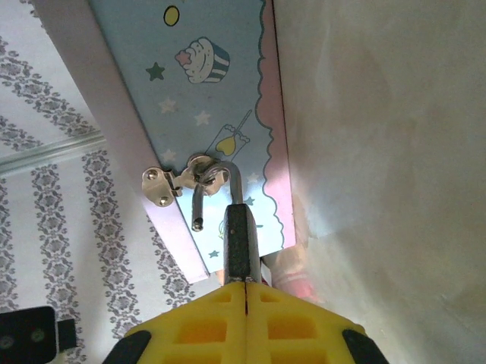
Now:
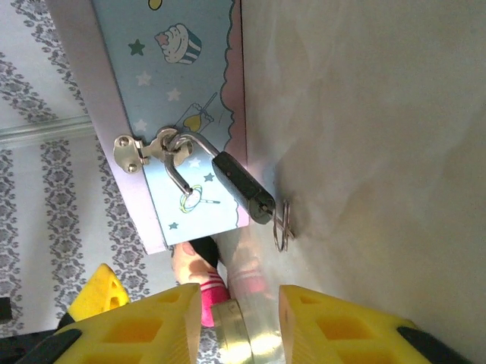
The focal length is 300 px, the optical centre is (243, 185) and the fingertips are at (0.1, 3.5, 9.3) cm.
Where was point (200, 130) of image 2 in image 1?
[236, 153]
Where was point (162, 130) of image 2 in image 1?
[193, 158]
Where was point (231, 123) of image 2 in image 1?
[270, 142]
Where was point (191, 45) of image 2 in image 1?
[218, 61]
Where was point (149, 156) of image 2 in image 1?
[181, 187]
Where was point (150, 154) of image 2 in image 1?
[182, 184]
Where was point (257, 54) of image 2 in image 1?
[300, 67]
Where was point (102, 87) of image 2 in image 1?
[121, 120]
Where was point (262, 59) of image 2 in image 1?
[310, 74]
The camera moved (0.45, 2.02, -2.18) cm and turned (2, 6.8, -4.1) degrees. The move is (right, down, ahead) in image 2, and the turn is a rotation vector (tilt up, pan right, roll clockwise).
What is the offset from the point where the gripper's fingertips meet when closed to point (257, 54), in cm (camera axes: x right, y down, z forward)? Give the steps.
Match in image 1: (300, 67)
Lens distortion: small
Without the rotation = (300, 67) rotated by (-2, -6.8, 4.1) degrees = (271, 84)
Shift in y = 84 - 54 = 30 px
Pixels from centre = 84 - 185 = -101 px
Depth = (focal length × move down - pixels from centre × move ahead) / shift = (300 × 2.02 - (-101) × (-2.18)) / 30 = (606 - 220.18) / 30 = 385.82 / 30 = 12.9 cm
Right of the camera = (x - centre x) × depth / focal length = (257 - 243) × 12.9 / 300 = 0.6 cm
Down from the camera = (y - centre y) × depth / focal length = (54 - 185) × 12.9 / 300 = -5.6 cm
Offset = (right, down, depth) - fingertips = (0.6, -5.6, 12.9) - (0.1, 3.5, 9.3) = (0.5, -9.1, 3.6) cm
Between the fingers? no
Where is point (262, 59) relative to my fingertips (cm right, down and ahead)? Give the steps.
Match in image 1: (310, 74)
Lens distortion: small
Without the rotation = (310, 74) rotated by (-2, -6.8, 4.1) degrees = (280, 92)
Shift in y = 92 - 59 = 33 px
Pixels from centre = 92 - 185 = -93 px
Depth = (focal length × move down - pixels from centre × move ahead) / shift = (300 × 2.02 - (-93) × (-2.18)) / 33 = (606 - 202.74) / 33 = 403.26 / 33 = 12.2 cm
Right of the camera = (x - centre x) × depth / focal length = (262 - 243) × 12.2 / 300 = 0.8 cm
Down from the camera = (y - centre y) × depth / focal length = (59 - 185) × 12.2 / 300 = -5.1 cm
Offset = (right, down, depth) - fingertips = (0.8, -5.1, 12.2) - (0.1, 3.5, 9.3) = (0.7, -8.6, 2.9) cm
Between the fingers? no
